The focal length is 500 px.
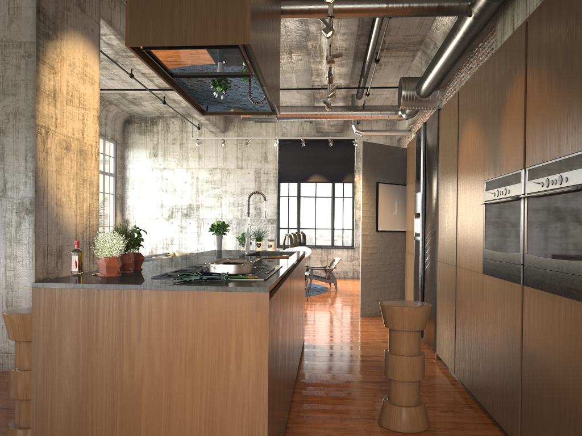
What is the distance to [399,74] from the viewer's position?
12.0 m

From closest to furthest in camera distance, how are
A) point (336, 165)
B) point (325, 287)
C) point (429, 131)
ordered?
point (429, 131), point (325, 287), point (336, 165)

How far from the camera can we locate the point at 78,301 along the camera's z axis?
261 centimetres

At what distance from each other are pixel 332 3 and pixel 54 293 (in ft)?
13.0

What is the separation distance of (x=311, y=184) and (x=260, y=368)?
46.2 ft

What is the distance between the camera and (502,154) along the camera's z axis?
3.86m

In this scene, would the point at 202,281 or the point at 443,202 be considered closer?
the point at 202,281

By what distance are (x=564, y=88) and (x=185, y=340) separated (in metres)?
2.52

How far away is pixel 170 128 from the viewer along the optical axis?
1661 cm

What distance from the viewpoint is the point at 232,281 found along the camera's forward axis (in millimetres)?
2783

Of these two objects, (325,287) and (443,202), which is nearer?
(443,202)

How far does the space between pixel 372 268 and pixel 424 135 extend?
2970mm

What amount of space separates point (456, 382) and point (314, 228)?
11408mm

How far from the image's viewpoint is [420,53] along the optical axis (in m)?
10.4

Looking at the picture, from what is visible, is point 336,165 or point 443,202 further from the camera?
point 336,165

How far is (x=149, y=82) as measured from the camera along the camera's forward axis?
1290 centimetres

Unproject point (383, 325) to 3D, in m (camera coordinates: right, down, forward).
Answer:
(1.50, 1.49, 8.19)

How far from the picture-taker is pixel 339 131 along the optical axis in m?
16.0

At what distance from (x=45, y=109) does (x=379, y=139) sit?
12.1 metres

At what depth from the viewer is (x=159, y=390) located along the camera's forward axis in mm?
2587

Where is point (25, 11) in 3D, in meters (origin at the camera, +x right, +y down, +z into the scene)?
(-2.82, -2.36, 5.34)

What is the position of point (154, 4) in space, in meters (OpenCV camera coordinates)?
(-0.71, -1.20, 2.63)

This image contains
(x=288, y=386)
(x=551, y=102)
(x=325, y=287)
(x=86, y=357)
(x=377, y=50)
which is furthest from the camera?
(x=325, y=287)
